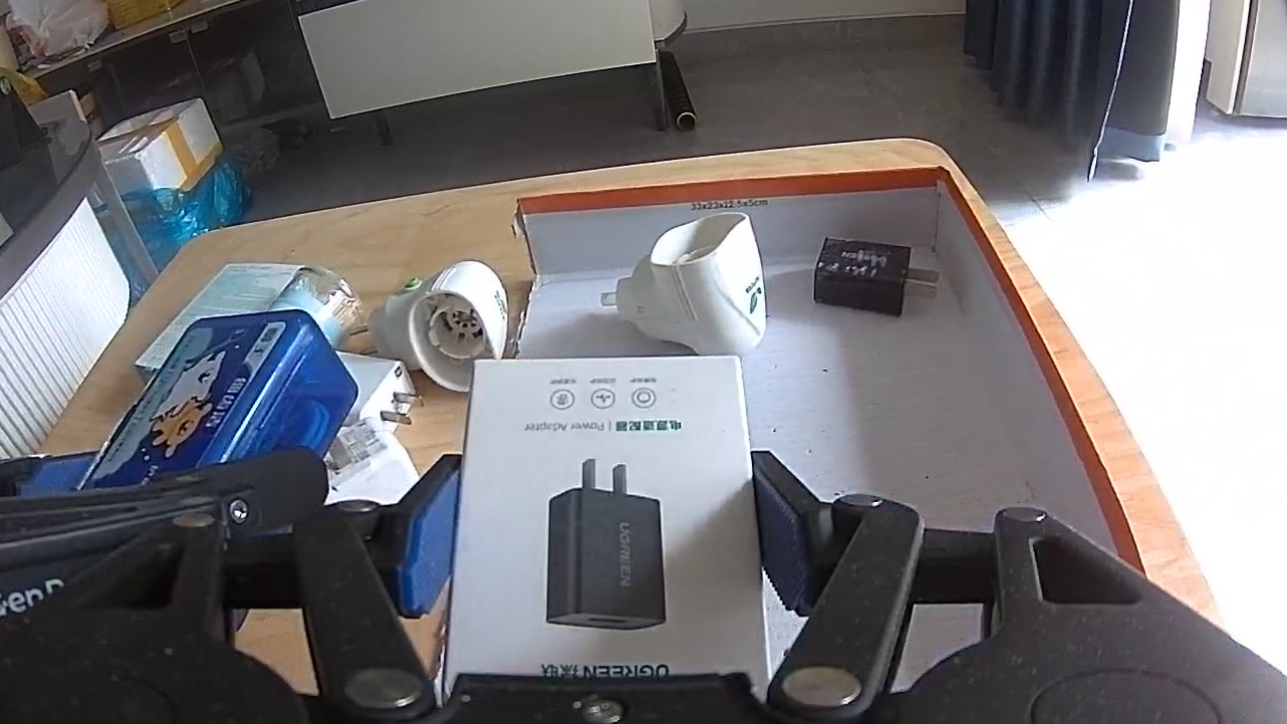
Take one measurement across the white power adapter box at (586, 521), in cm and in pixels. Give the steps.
True span: about 4.7 cm
Edges: (459, 520), (756, 524)
Span in pixels = sqrt((756 - 459)^2 + (524 - 520)^2) = 297 px
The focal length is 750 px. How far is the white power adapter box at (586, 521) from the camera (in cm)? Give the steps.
Distance = focal length * true span / span in pixels = 750 * 4.7 / 297 = 11.9 cm
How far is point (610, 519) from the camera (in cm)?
11.4
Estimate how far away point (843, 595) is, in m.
0.071
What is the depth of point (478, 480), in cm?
12.1
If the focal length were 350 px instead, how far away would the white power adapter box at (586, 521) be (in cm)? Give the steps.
Distance = focal length * true span / span in pixels = 350 * 4.7 / 297 = 5.5 cm
